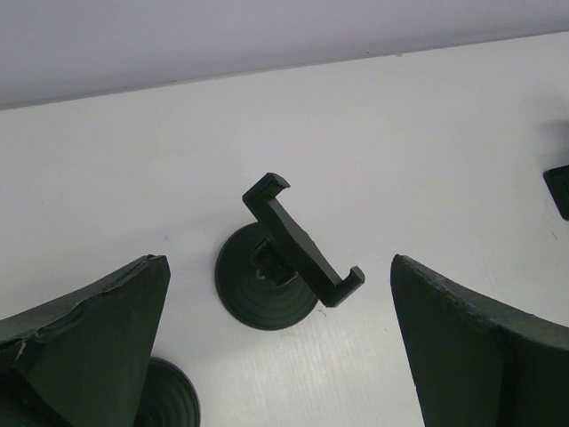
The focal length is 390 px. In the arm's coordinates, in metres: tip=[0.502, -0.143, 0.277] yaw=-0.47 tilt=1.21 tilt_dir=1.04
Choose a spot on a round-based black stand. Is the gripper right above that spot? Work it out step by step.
Round-based black stand: pixel (267, 306)
Where the gripper would land: (236, 315)
Offset right in the picture ≈ 0.030 m
Offset up in the picture ≈ 0.010 m
Picture right, in the arm's axes = (cos(yaw), sin(yaw)) = (cos(-0.47), sin(-0.47)) = (0.892, -0.453)
Picture up, in the arm's axes = (-sin(yaw), cos(yaw)) = (0.453, 0.892)
Move = offset right × picture right + offset up × picture up = 0.030 × (0.892, -0.453) + 0.010 × (0.453, 0.892) = (0.031, -0.005) m
New position = tip + move = (0.502, -0.143) + (0.031, -0.005) = (0.533, -0.148) m
Length of the move = √(0.031² + (-0.005)²) = 0.031 m
Lined up (within 0.02 m)? 0.031 ≥ 0.02, so no
